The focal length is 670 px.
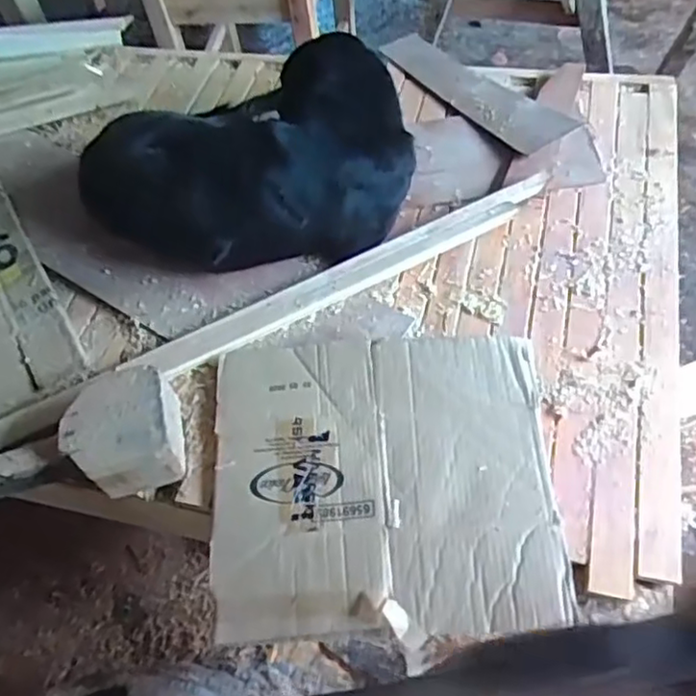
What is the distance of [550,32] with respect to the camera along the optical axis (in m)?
1.855

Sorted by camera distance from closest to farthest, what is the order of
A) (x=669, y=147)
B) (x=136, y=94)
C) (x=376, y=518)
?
1. (x=376, y=518)
2. (x=669, y=147)
3. (x=136, y=94)

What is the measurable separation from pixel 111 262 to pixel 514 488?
0.663m

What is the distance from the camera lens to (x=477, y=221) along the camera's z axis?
37.47 inches

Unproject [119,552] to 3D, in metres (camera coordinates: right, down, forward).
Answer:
(-0.410, 0.367, 1.207)

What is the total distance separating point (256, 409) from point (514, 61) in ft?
5.070

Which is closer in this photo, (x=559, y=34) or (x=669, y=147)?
(x=669, y=147)

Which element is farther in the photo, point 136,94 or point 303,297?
point 136,94

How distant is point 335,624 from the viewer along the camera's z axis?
0.685 meters

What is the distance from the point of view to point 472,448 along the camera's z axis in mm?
768

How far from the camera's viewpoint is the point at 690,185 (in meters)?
1.552

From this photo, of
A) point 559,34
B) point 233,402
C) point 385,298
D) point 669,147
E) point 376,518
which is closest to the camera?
point 376,518

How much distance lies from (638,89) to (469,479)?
2.510ft

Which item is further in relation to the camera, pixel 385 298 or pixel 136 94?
pixel 136 94

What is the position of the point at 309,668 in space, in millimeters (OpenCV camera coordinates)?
(-61, 504, 1057)

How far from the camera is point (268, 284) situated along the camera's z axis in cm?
95.4

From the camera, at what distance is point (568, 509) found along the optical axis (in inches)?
28.70

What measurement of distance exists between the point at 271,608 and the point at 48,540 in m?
0.684

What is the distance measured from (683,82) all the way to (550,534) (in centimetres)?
145.0

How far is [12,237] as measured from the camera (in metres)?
1.023

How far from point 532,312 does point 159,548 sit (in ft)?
2.537

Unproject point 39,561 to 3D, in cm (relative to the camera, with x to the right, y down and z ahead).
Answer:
(-54.6, 37.9, 119.3)

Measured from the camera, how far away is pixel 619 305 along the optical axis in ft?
2.875
